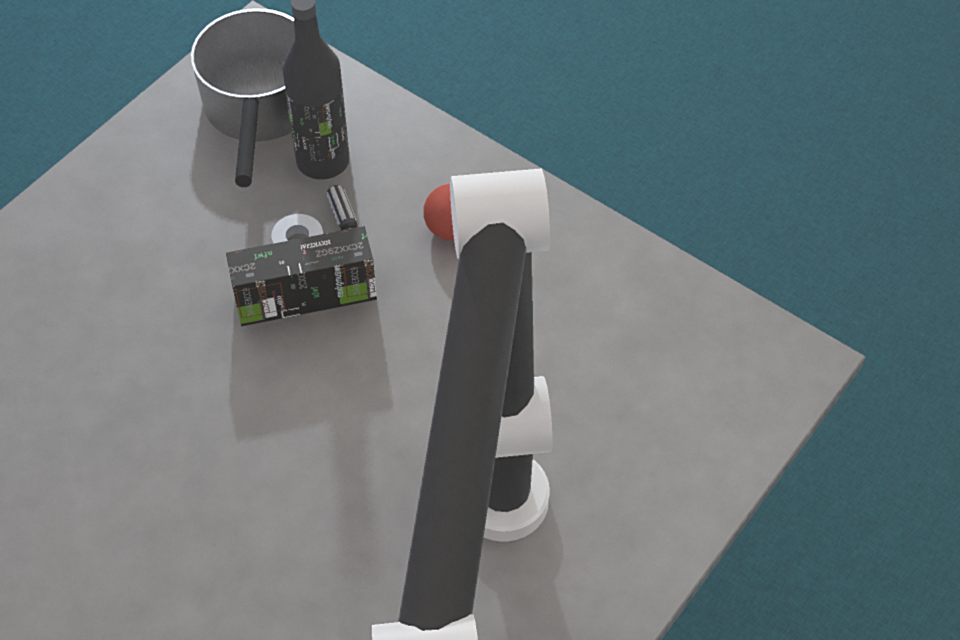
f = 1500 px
closer to camera (the pot at x=245, y=68 vs the box at x=302, y=275): the box
the screwdriver at x=341, y=207 depth (from camera): 7 feet
the spot at pixel x=339, y=45/the bottle at x=315, y=98 closer to camera: the bottle at x=315, y=98
distance from camera to the spot at pixel x=531, y=375: 5 feet
spatial distance the bottle at x=315, y=98 to the spot at pixel x=476, y=378: 2 feet
the spot at pixel x=476, y=378/the spot at pixel x=285, y=95 closer to camera: the spot at pixel x=476, y=378
